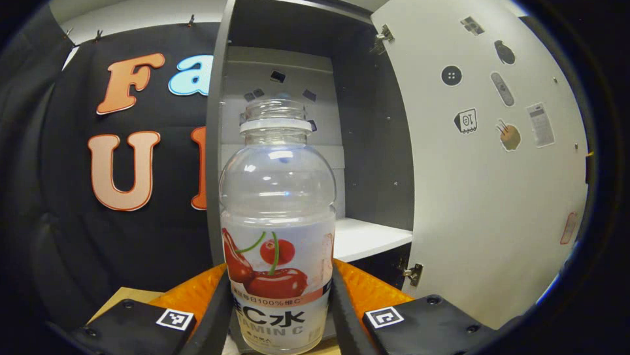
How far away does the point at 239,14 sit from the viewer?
1.046 ft

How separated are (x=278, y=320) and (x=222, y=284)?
1.61 inches

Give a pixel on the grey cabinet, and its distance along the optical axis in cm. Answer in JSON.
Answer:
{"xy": [372, 145], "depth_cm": 49.9}

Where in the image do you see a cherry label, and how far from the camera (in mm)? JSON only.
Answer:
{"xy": [278, 236], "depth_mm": 84}

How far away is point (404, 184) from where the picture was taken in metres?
0.404

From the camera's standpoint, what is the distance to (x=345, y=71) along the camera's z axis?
566mm

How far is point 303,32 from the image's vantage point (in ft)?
1.472

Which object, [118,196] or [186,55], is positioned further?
[186,55]

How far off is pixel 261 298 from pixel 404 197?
1.252ft

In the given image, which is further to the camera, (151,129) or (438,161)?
(151,129)

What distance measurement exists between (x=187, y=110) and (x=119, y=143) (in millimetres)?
288

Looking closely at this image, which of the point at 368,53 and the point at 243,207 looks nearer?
the point at 243,207

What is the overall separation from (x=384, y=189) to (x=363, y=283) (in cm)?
38.4

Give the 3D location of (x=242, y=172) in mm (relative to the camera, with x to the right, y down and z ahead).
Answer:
(-34, -3, 91)

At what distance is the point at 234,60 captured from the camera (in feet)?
1.645

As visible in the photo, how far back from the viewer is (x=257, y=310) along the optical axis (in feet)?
0.293

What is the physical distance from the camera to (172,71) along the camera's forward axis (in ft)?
1.809

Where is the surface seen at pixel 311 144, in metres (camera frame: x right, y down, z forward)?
(-0.009, -0.105, 0.581)

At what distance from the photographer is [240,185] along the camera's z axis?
9.0cm
